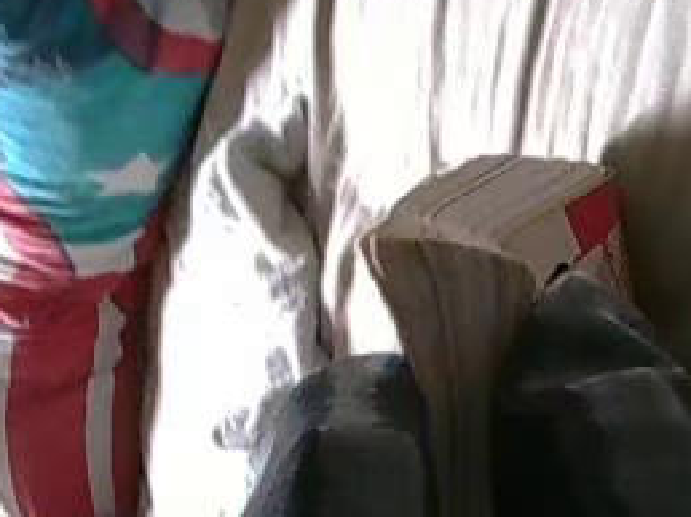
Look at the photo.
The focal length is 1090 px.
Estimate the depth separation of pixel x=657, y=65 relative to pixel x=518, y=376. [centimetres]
15.0 cm.

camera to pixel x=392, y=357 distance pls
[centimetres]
8.9 cm.

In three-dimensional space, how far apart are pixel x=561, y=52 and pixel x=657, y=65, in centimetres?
5.0 cm.

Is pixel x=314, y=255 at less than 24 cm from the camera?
No.

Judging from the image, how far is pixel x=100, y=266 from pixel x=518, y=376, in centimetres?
81.0 cm.

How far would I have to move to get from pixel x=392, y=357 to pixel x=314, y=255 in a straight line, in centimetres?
42.2 cm.

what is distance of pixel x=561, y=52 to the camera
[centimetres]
28.0 cm.

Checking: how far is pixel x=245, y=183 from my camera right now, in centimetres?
54.2 cm.

